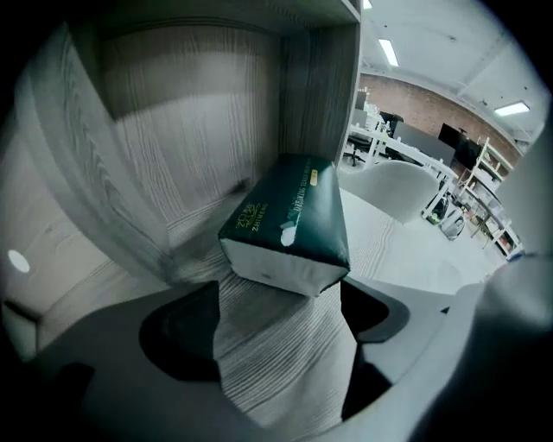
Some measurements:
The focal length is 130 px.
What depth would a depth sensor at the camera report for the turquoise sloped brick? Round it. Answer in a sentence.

I can't spot any turquoise sloped brick.

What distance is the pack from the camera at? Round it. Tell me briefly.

3 inches or so.

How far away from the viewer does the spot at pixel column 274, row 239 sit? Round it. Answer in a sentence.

It's about 3 inches away.

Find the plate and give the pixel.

I can't tell, because I don't see any plate.

